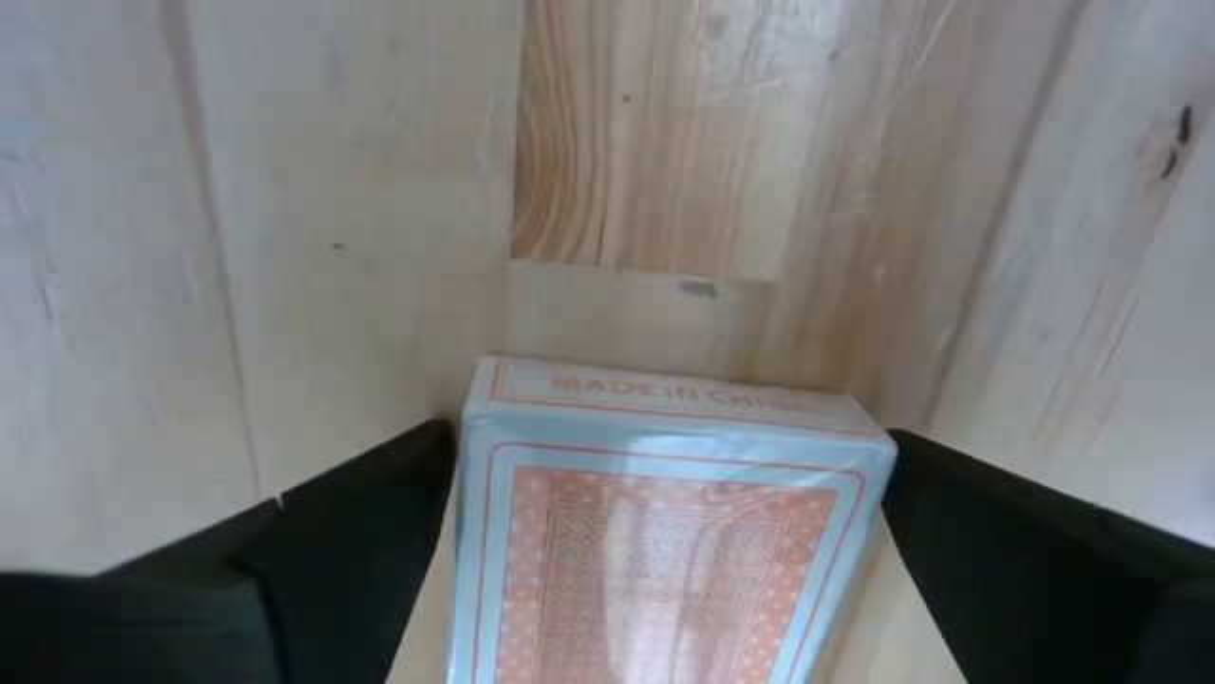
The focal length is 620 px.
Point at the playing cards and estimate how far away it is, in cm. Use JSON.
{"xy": [663, 523], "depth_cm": 11.1}
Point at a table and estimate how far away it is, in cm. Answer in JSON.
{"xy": [285, 227], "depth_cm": 9.1}
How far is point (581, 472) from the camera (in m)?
0.105
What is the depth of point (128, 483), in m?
0.108
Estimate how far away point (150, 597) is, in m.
0.045
